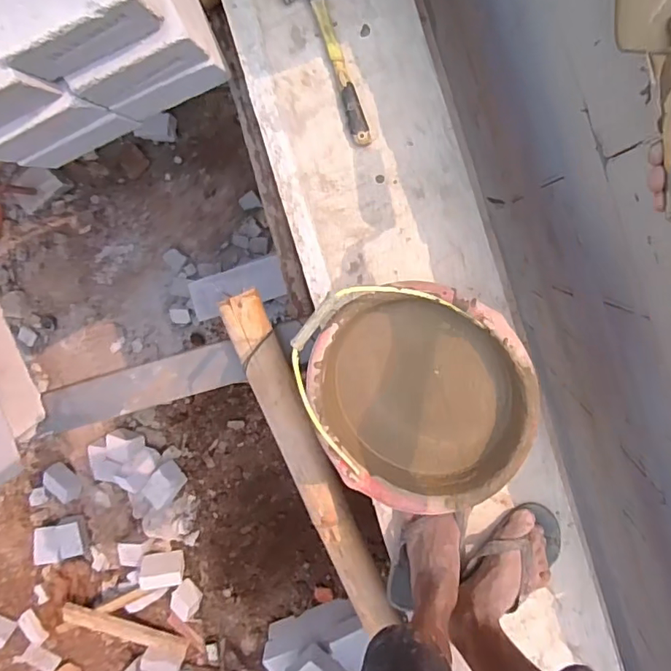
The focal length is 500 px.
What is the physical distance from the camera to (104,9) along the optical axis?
614 millimetres

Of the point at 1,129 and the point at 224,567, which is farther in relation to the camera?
the point at 224,567

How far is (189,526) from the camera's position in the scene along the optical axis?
246.0 cm

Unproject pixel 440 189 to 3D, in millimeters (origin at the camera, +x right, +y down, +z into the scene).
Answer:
(167, -233, 764)

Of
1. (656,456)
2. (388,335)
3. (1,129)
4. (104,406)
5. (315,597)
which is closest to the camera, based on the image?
(388,335)

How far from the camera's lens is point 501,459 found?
66.6cm

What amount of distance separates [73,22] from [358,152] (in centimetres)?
40.6

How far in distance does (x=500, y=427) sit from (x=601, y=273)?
0.350m

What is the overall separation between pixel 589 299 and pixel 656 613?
2.830 ft

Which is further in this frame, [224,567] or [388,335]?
[224,567]

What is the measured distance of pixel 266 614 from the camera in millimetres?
2463

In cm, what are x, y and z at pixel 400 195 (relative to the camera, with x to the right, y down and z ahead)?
(10.6, -22.5, 77.9)

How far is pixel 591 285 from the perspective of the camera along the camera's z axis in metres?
0.880

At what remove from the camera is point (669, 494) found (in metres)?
0.838

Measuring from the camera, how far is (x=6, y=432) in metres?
0.971

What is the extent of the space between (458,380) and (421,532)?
26.7cm

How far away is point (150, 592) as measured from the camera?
8.419 ft

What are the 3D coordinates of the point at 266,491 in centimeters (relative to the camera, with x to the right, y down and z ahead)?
(-29.7, 68.6, 241.7)

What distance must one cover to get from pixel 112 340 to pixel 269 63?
2137mm

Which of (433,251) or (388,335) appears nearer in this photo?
(388,335)

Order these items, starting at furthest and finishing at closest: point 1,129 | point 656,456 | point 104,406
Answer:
point 104,406 > point 656,456 > point 1,129

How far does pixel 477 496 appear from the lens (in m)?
0.640

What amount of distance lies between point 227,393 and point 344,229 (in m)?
1.797
